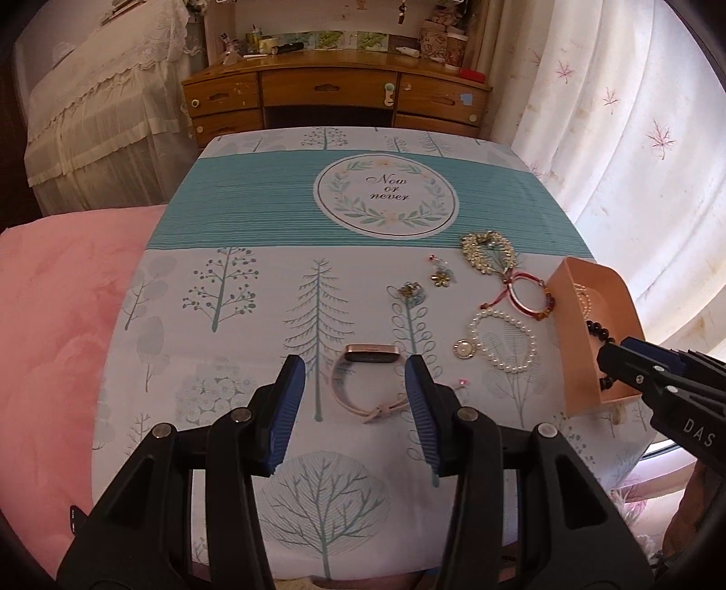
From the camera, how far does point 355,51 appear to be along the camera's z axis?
0.996 metres

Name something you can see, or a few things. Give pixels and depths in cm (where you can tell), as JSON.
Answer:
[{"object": "pink watch", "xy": [370, 354], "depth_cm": 21.9}, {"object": "curtain", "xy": [635, 136]}, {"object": "wooden desk", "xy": [331, 90], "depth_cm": 83.5}]

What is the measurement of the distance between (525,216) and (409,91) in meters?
0.741

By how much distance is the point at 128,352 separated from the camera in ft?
0.706

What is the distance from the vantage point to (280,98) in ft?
2.803

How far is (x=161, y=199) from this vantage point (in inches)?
42.58

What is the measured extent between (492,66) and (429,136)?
700mm

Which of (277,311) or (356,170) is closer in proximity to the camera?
(277,311)

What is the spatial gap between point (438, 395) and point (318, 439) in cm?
14.8

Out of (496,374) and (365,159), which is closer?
(496,374)

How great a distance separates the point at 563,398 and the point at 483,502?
0.846ft

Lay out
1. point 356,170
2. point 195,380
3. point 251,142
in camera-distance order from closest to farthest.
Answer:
point 195,380, point 356,170, point 251,142

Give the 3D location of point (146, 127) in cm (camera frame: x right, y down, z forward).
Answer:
(-86.9, -65.5, 77.0)

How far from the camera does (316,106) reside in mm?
893

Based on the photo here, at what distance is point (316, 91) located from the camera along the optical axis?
83.5 centimetres

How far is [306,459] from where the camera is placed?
18.3cm

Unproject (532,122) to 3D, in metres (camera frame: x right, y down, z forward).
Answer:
(0.500, -0.459, 0.570)

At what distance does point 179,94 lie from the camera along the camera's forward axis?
2.672 feet
